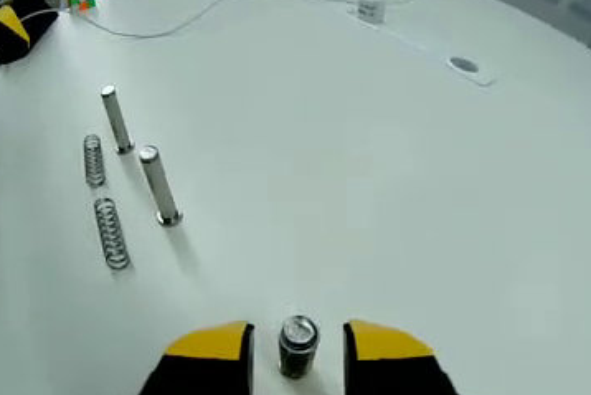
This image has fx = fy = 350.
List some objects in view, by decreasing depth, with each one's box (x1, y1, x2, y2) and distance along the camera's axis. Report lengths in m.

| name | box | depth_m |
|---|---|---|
| metal spring | [83, 134, 106, 188] | 0.240 |
| small metal cylinder | [101, 84, 134, 154] | 0.228 |
| small metal cylinder | [139, 145, 182, 226] | 0.209 |
| metal spring | [94, 198, 130, 269] | 0.188 |
| small metal cylinder | [279, 314, 319, 378] | 0.115 |

